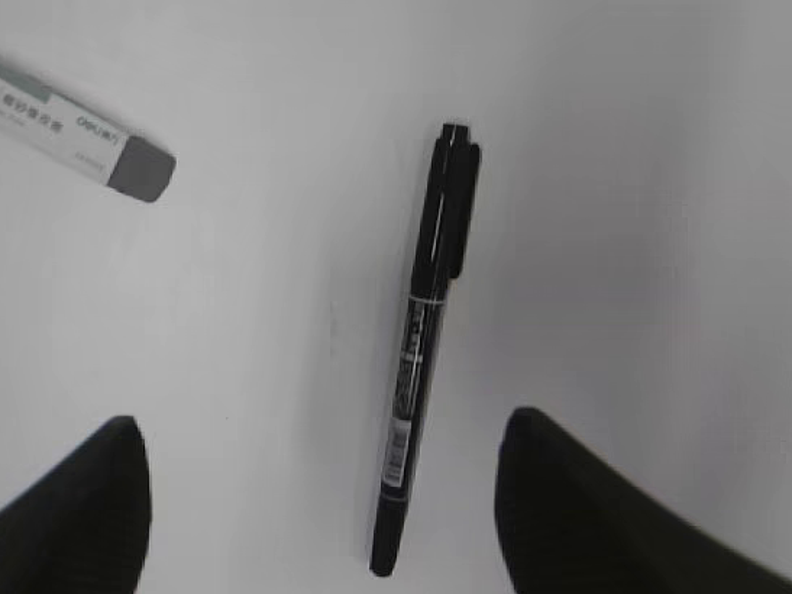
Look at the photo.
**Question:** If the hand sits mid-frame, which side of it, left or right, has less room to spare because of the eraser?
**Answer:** Left

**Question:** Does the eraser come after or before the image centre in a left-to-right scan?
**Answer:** Before

